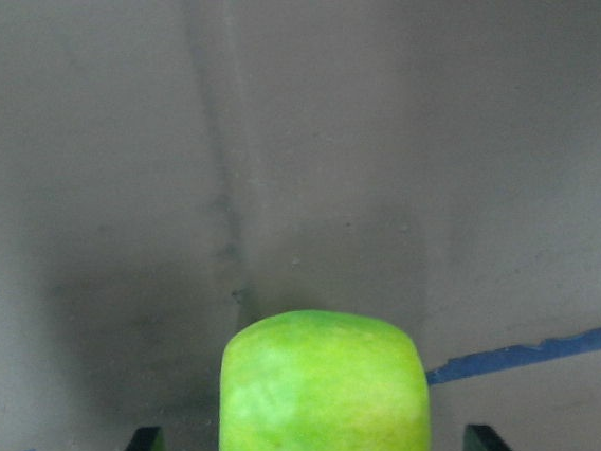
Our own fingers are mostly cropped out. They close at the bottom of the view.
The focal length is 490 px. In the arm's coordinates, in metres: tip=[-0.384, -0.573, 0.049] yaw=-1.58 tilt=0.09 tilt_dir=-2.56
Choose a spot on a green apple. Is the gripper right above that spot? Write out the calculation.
Green apple: pixel (325, 420)
Going straight down, the gripper lands at: (315, 431)
Error right in the picture: about 0.002 m
Error up in the picture: about 0.010 m
Picture right, in the arm's axes = (cos(yaw), sin(yaw)) = (cos(-1.58), sin(-1.58)) = (-0.009, -1.000)
Picture up, in the arm's axes = (-sin(yaw), cos(yaw)) = (1.000, -0.009)
Move = error right * picture right + error up * picture up = 0.002 * (-0.009, -1.000) + 0.010 * (1.000, -0.009) = (0.010, -0.002) m
Target = tip + move = (-0.384, -0.573) + (0.010, -0.002) = (-0.374, -0.575) m
Length of the move = sqrt(0.010^2 + (-0.002)^2) = 0.010 m
Lined up (within 0.02 m)? 0.010 < 0.02, so yes
